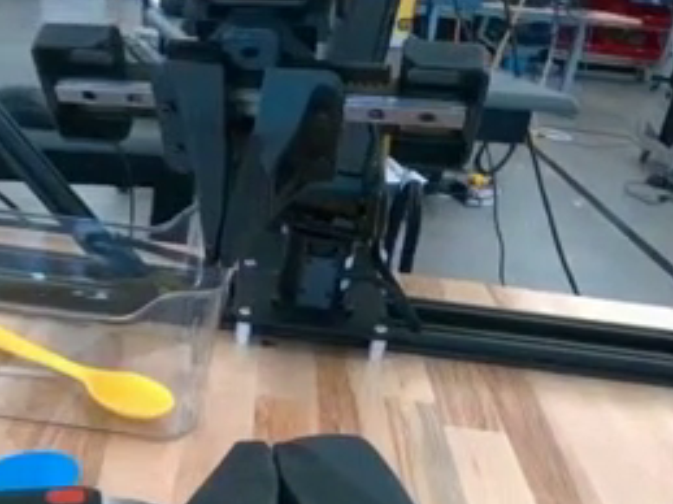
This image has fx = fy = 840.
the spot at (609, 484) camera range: 56.5 centimetres
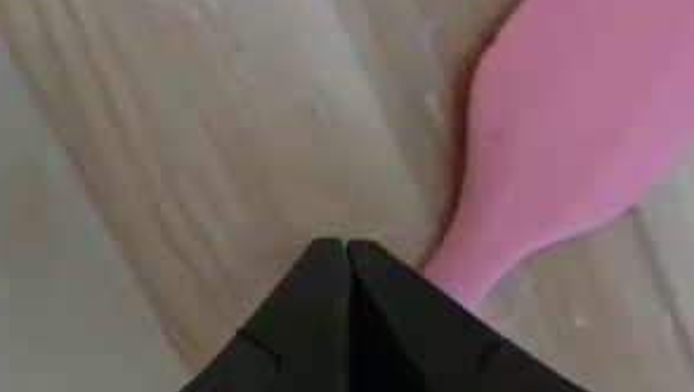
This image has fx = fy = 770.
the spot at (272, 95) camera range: 11.0 centimetres
